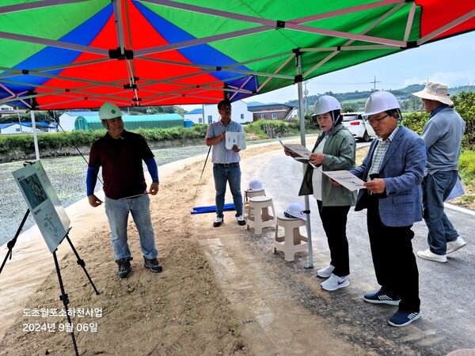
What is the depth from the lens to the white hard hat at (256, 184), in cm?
559.8
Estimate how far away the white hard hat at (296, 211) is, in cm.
379.9
